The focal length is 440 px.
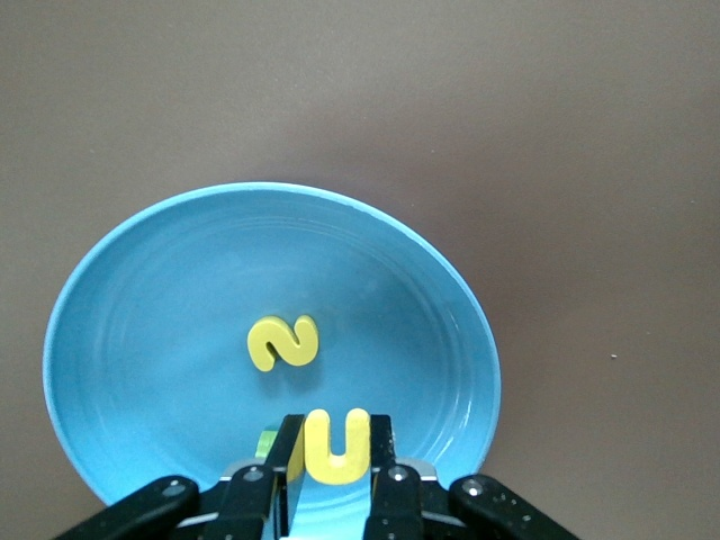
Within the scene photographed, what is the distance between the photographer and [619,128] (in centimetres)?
18.1

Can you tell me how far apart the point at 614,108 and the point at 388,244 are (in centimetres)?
11.0

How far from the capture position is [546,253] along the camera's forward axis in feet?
0.648

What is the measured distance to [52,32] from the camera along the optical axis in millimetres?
166

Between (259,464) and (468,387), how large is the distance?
0.107 m

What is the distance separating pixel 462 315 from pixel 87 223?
167 mm

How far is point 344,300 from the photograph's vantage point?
195mm

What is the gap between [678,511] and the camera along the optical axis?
0.808 feet

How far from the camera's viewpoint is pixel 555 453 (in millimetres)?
232

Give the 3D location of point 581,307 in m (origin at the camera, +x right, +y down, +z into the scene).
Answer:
(0.104, 0.016, 0.206)

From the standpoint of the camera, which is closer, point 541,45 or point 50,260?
point 541,45

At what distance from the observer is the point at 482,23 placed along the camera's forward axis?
16.8 centimetres

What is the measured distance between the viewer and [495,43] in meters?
0.170

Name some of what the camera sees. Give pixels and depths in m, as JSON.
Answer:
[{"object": "blue plate", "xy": [136, 293], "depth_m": 0.185}]

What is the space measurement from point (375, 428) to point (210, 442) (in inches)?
4.41

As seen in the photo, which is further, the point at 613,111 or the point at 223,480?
the point at 613,111

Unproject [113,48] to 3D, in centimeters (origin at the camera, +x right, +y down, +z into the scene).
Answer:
(-9.8, -8.8, 16.8)

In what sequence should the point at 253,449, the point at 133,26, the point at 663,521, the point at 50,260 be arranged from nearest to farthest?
1. the point at 133,26
2. the point at 50,260
3. the point at 253,449
4. the point at 663,521
